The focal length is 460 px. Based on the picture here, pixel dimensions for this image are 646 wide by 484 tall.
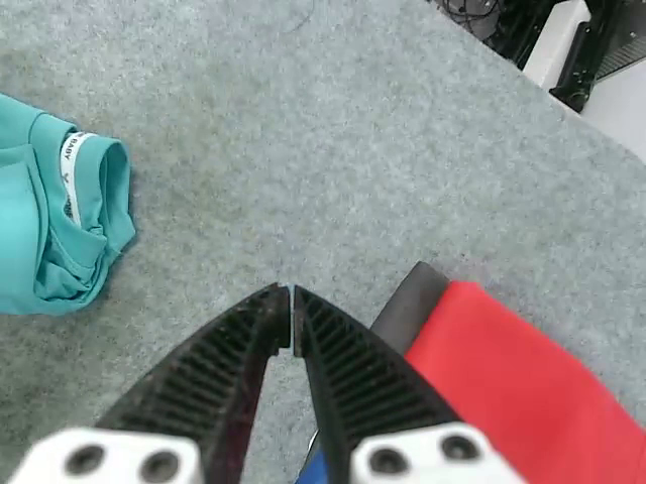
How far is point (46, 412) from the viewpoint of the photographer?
26.9cm

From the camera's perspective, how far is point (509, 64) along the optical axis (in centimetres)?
36.7

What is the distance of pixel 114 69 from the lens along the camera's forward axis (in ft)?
0.981

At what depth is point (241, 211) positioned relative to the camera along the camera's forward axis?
30.8 centimetres

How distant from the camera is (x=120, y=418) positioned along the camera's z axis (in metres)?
0.083

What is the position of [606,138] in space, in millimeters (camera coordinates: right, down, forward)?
(239, -81, 381)

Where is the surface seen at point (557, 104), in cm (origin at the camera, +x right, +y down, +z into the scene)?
(19.5, -10.7, 37.3)

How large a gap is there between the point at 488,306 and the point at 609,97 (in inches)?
33.18

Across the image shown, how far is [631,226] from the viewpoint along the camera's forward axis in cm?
37.9

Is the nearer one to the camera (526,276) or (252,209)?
(252,209)

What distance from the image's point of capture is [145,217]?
293 millimetres

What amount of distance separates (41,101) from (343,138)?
19.6cm

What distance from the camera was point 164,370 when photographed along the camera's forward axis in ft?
0.314

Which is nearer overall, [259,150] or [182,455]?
[182,455]

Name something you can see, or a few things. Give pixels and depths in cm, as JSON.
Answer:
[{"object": "teal shirt", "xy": [50, 232], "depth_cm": 25.5}, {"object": "red shirt", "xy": [505, 374], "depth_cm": 25.3}]

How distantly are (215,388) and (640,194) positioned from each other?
417 millimetres

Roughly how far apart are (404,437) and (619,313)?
1.216 feet

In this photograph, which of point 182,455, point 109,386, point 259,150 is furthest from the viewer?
point 259,150
